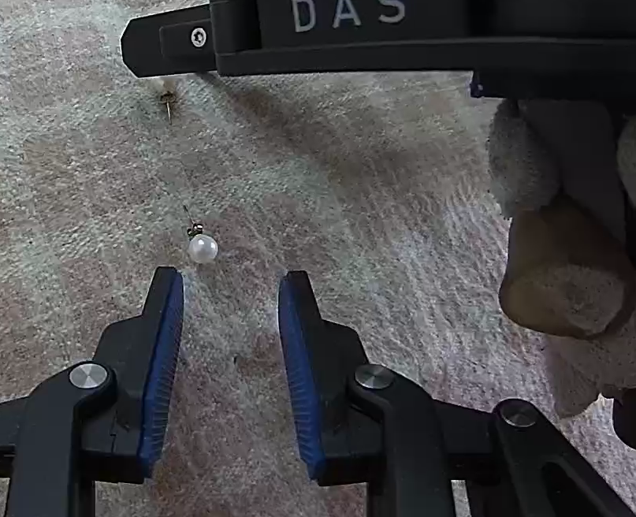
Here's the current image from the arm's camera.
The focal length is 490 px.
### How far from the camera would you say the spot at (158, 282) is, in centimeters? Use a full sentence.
The range from the camera to the spot at (158, 282) is 11.4 centimeters.

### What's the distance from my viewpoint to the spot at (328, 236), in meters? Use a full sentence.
From where the picture was taken, the spot at (328, 236) is about 0.163 meters away.

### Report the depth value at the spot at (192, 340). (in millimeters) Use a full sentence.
The depth of the spot at (192, 340) is 133 millimeters.

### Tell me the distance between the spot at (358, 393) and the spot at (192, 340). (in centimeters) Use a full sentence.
The Euclidean distance from the spot at (358, 393) to the spot at (192, 340) measures 6.6 centimeters.

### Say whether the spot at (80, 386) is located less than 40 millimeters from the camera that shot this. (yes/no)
no

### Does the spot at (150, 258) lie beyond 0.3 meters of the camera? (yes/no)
no

